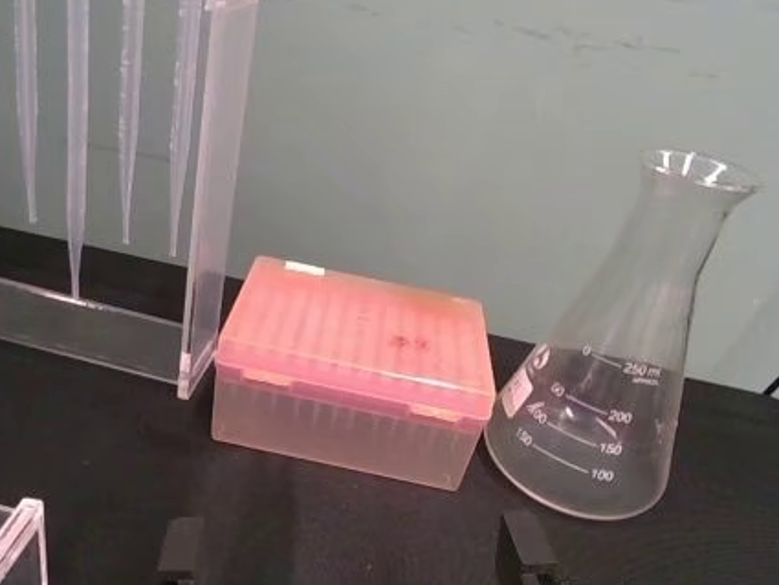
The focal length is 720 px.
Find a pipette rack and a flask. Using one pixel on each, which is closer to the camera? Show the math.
Pipette rack: at (52, 143), depth ≈ 74.7 cm
Flask: at (609, 358), depth ≈ 29.2 cm
Depths: 29.2 < 74.7
Answer: flask
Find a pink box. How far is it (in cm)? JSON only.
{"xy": [352, 369], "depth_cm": 29.6}
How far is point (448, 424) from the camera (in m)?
0.300
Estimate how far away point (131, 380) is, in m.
0.348
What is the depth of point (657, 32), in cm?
60.5
